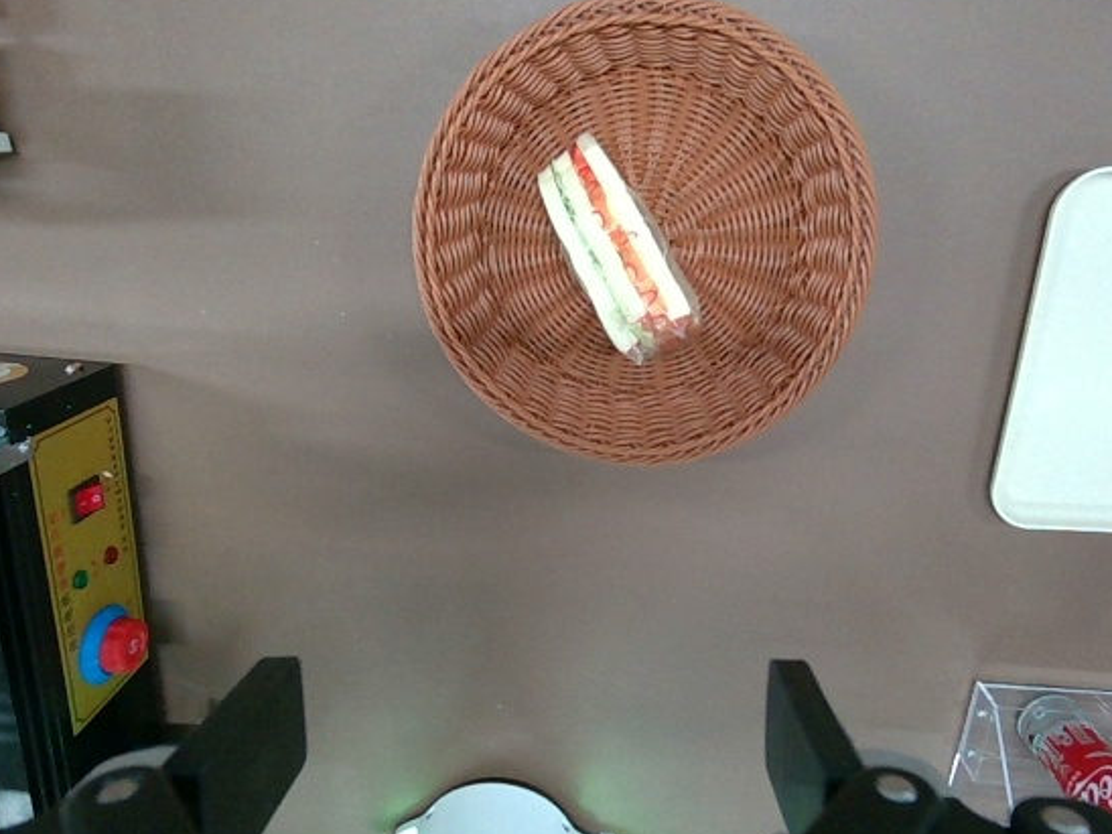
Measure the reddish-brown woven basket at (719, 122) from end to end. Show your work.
Actual size ≈ 29.2 cm
Opposite edges: (539, 437), (750, 16)
Apparent size = sqrt((750 - 539)^2 + (437 - 16)^2) = 471 px
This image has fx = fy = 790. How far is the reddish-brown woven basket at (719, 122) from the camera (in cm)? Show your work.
Depth = focal length * actual size / apparent size = 790 * 29.2 / 471 = 49.0 cm
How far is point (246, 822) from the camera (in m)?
0.125
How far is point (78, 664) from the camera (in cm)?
55.1
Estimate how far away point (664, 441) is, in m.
0.550
